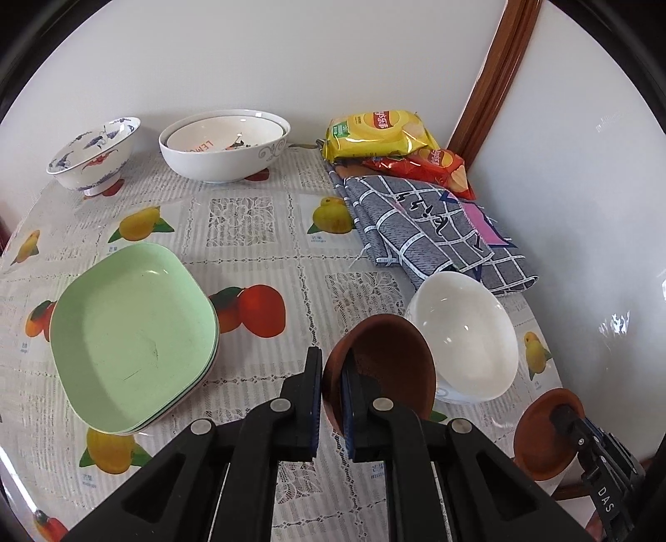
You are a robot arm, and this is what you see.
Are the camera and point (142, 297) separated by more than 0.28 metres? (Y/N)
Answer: N
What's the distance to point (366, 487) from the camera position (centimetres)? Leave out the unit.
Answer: 15.3
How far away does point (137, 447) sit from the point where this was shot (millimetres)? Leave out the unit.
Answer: 127
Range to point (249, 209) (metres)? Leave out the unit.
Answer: 0.288
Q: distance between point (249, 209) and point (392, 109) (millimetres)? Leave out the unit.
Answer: 396
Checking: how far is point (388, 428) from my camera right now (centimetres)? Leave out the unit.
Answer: 6.7
